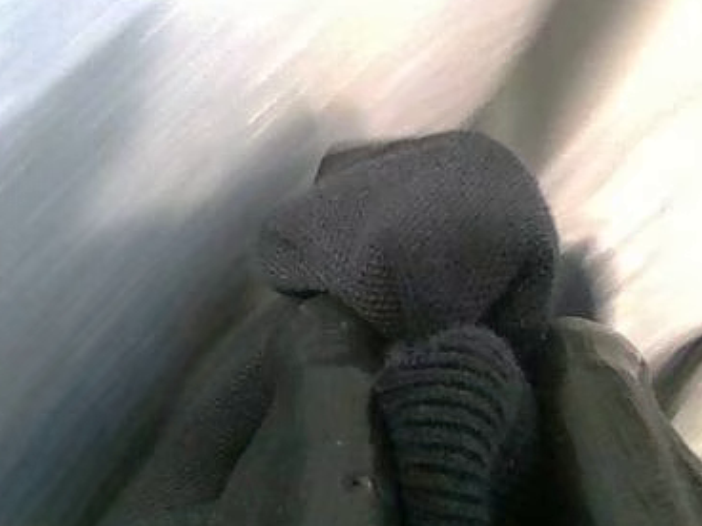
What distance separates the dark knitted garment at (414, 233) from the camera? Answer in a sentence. Seen from the camera, the dark knitted garment at (414, 233) lies at a depth of 8.5 cm.
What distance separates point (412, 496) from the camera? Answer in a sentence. Seen from the camera, point (412, 496) lies at a depth of 6.6 cm.
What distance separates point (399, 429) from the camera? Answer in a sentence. Seen from the camera, point (399, 429) lies at a depth of 7.0 cm.
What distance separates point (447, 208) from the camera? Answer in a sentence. Seen from the camera, point (447, 208) lies at a depth of 8.6 cm.
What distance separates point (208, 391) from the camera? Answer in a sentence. Seen from the camera, point (208, 391) lies at a depth of 10.8 cm.
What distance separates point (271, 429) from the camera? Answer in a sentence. Seen from the camera, point (271, 429) lies at a depth of 7.2 cm.
